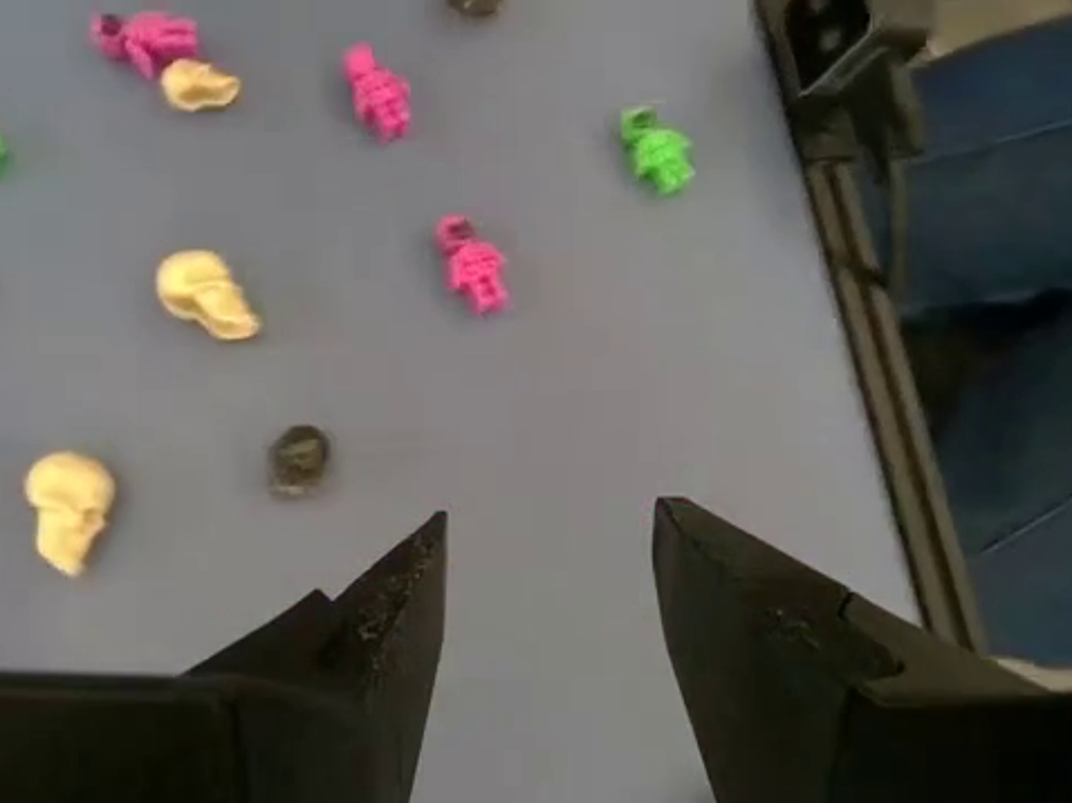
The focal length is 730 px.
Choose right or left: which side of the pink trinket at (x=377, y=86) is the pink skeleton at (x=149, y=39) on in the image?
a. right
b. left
b
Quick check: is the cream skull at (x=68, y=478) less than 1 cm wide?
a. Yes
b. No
b
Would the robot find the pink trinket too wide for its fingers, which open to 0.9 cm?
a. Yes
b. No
a
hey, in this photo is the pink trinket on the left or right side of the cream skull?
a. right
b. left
a
